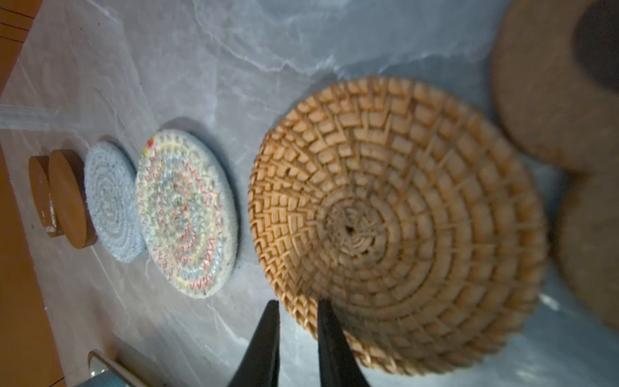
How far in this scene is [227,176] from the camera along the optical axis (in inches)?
4.86

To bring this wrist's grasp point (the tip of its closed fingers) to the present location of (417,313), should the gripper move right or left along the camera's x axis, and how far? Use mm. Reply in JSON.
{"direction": "right", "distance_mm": 41}

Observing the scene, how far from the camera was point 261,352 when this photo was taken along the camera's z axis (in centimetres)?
6.6

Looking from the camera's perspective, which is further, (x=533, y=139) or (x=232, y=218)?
(x=232, y=218)

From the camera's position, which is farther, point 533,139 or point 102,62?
point 102,62

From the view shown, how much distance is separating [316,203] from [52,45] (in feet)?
1.115

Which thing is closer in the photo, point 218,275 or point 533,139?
point 533,139

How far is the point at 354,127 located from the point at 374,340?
76mm

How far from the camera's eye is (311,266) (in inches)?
3.83

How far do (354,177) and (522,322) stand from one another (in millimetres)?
62

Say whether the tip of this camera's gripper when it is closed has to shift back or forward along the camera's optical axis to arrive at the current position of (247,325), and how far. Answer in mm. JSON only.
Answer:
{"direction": "forward", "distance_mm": 41}

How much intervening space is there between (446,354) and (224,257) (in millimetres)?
105

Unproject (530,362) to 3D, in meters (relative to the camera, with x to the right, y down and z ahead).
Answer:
(0.071, 0.051, 0.067)

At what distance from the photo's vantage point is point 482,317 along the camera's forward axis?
0.215ft

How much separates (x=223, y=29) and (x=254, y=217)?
0.295ft

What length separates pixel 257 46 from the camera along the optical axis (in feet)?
0.330

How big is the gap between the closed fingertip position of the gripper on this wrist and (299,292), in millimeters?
8

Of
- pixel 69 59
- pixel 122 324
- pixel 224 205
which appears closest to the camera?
pixel 224 205

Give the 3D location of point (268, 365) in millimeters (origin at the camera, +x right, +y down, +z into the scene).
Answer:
(-10, 49, 64)

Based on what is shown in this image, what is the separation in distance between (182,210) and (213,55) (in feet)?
0.289

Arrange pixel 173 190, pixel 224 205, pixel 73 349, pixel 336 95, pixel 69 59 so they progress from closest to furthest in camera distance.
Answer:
pixel 336 95
pixel 224 205
pixel 173 190
pixel 69 59
pixel 73 349

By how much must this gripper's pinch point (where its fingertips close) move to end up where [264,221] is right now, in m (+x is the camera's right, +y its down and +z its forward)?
(-0.018, -0.035, 0.013)

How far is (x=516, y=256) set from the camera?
0.203 feet

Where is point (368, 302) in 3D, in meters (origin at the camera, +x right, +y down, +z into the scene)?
(0.026, 0.042, 0.084)

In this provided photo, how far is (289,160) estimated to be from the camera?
9.4cm

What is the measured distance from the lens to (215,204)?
0.120m

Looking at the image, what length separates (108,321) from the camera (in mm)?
276
